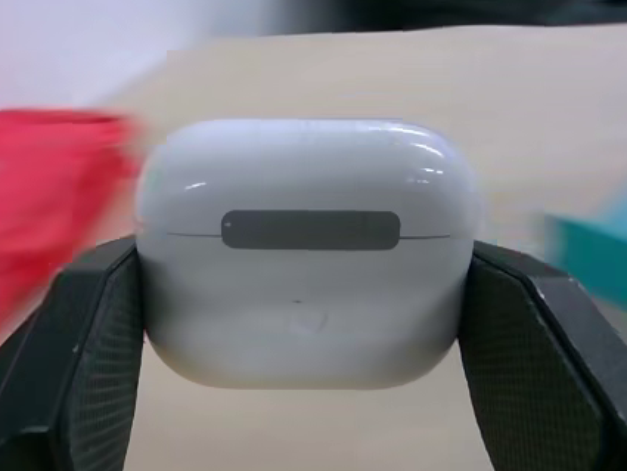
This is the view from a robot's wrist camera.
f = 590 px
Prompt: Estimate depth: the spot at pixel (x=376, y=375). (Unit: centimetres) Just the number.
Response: 9.3

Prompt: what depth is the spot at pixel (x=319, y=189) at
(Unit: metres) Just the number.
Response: 0.083

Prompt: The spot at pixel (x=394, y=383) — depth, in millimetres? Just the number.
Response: 94

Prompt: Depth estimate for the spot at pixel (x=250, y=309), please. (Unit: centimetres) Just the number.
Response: 8.7

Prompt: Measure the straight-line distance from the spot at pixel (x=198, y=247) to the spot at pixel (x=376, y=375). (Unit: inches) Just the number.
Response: 1.3

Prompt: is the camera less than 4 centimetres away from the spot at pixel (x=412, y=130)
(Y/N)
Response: N.

